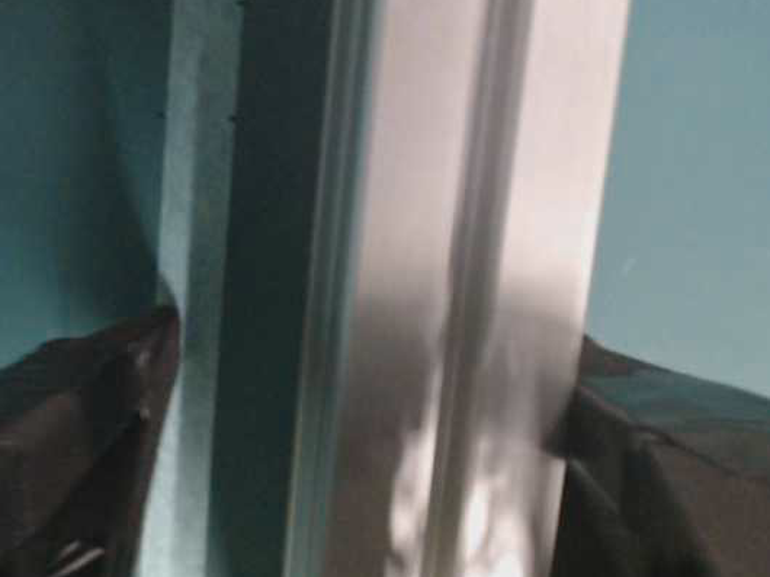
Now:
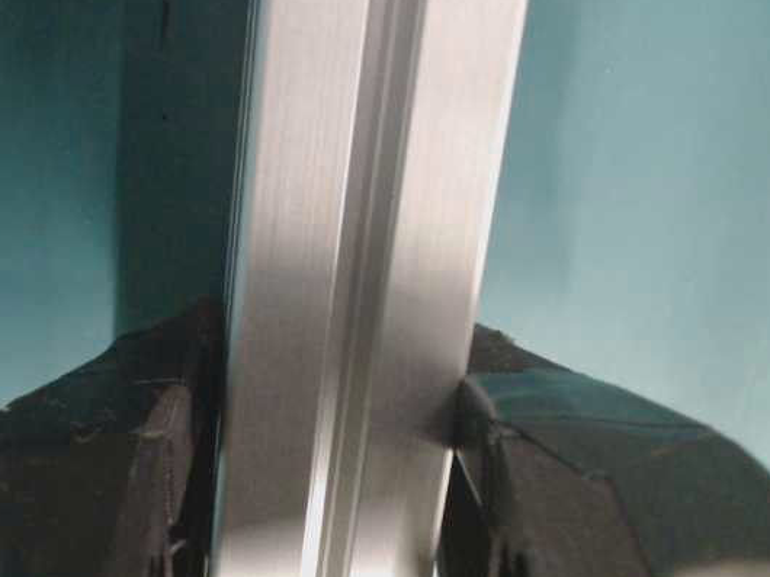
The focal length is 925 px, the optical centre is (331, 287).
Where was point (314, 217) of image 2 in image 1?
moved
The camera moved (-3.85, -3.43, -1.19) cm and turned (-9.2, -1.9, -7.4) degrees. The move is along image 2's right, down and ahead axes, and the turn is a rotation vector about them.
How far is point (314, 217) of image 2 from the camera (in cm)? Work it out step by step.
In image 1: it moved, so can't triangulate
Estimated depth ~ 10.6 cm
